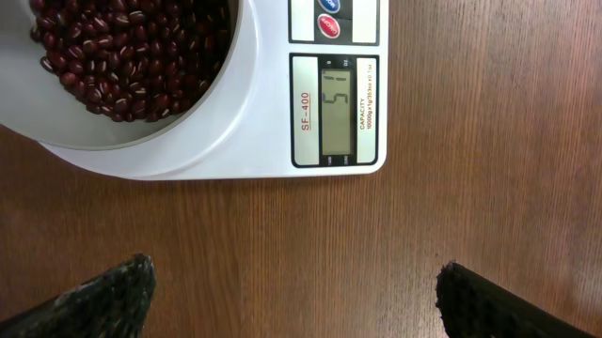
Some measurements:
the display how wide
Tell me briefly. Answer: Looks like 0.018m.
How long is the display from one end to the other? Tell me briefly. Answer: around 0.052m
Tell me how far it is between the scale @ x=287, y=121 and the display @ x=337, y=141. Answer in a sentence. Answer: That's roughly 0.034m.
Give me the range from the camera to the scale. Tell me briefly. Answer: Estimated at 0.185m.
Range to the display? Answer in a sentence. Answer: It's about 0.192m away.
